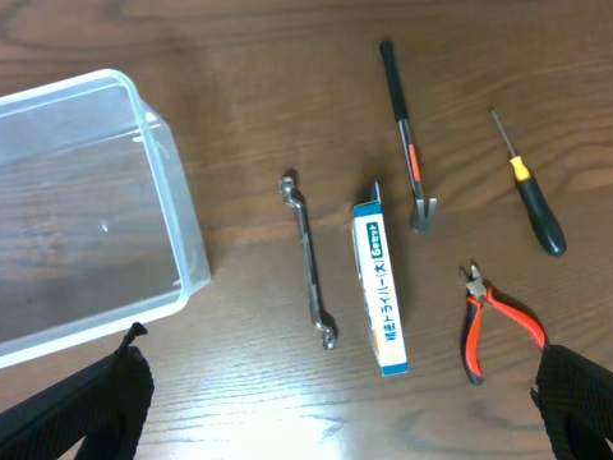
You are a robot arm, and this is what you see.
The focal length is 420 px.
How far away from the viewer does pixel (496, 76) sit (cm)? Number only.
38.8
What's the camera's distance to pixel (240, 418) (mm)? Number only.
396
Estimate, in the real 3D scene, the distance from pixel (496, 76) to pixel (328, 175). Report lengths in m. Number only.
0.190
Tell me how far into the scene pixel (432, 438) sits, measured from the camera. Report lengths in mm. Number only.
383
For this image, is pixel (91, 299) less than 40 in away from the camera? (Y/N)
Y
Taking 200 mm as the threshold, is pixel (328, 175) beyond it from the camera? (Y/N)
Y
